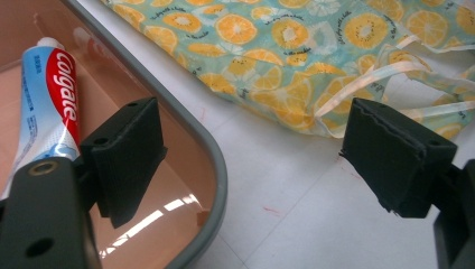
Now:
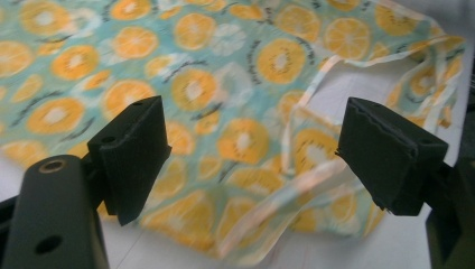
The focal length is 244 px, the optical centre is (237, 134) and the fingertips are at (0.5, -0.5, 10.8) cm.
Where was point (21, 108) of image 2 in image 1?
[158, 10]
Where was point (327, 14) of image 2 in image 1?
[413, 4]
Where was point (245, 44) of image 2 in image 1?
[339, 11]
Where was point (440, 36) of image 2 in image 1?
out of view
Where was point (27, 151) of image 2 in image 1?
[165, 33]
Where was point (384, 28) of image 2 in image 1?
[463, 26]
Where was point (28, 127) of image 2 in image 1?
[164, 21]
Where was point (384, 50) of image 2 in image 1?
[458, 44]
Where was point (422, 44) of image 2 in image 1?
out of view
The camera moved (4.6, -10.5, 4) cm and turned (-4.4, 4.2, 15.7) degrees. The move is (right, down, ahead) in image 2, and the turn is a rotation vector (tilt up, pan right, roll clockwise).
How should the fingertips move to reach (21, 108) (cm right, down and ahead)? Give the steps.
In image 1: (158, 10)
Lens distortion: small
Corrected for the turn = (158, 10) rotated by (4.4, -4.2, -15.7) degrees = (98, 12)
Parallax in y = 12 - 108 = -96 px
Pixels from centre = 12 - 134 = -122 px
Depth = (focal length * move down - pixels from centre * move ahead) / parallax = (244 * (-10.5) - (-122) * 4) / (-96) = (-2562 - (-488)) / (-96) = -2074 / (-96) = 21.6 cm
Right of the camera ≈ -19.3 cm
Down from the camera ≈ -2.4 cm
Offset = (right, down, depth) - fingertips = (-19.3, -2.4, 21.6) - (0.5, -0.5, 10.8) = (-19.8, -1.9, 10.8) cm
Would the fingertips close on that exact spot? no
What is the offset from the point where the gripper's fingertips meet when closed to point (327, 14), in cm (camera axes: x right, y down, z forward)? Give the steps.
In image 1: (413, 4)
Lens distortion: small
Corrected for the turn = (413, 4) rotated by (4.4, -4.2, -15.7) degrees = (352, -56)
Parallax in y = -56 - 14 = -70 px
Pixels from centre = -56 - 134 = -190 px
Depth = (focal length * move down - pixels from centre * move ahead) / parallax = (244 * (-10.5) - (-190) * 4) / (-70) = (-2562 - (-760)) / (-70) = -1802 / (-70) = 25.7 cm
Right of the camera ≈ 9.6 cm
Down from the camera ≈ -12.8 cm
Offset = (right, down, depth) - fingertips = (9.6, -12.8, 25.7) - (0.5, -0.5, 10.8) = (9.1, -12.3, 14.9) cm
Would the fingertips close on that exact spot? no
